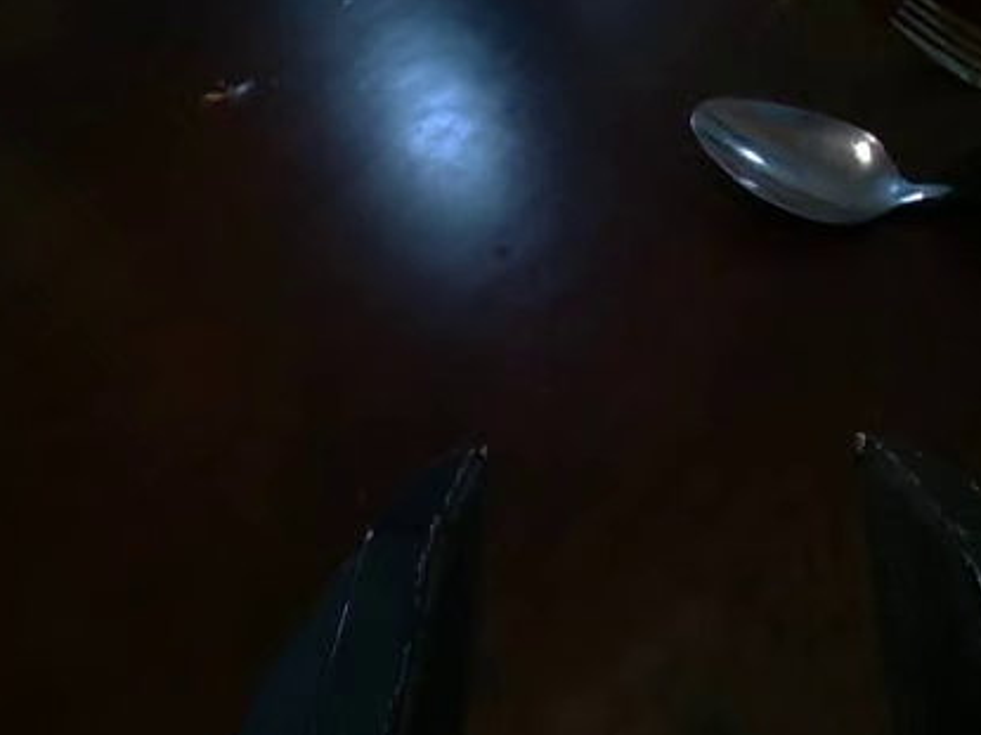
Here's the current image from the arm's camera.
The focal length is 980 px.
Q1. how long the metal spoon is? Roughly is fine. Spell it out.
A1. Three inches.

